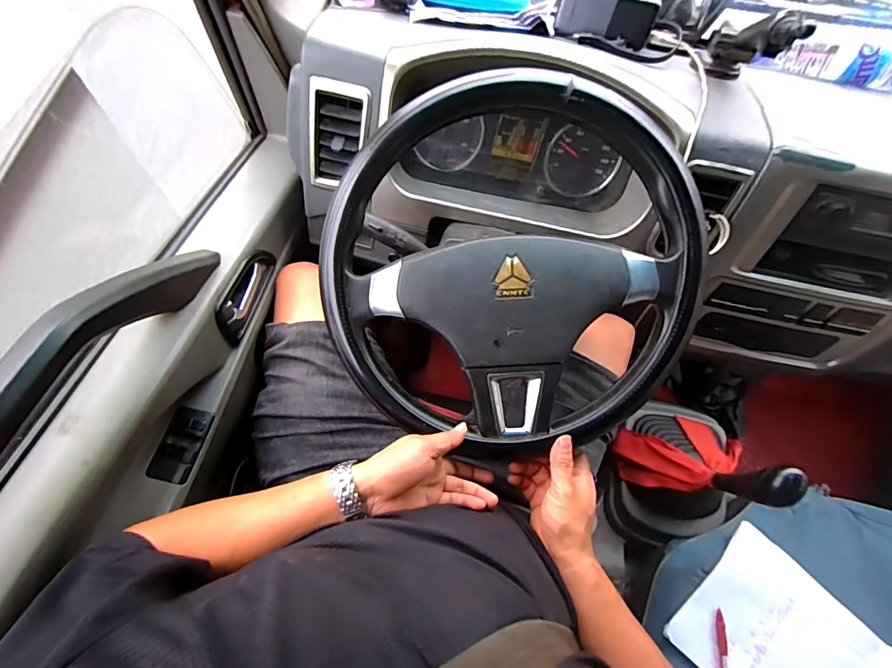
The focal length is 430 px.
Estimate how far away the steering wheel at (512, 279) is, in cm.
50.8
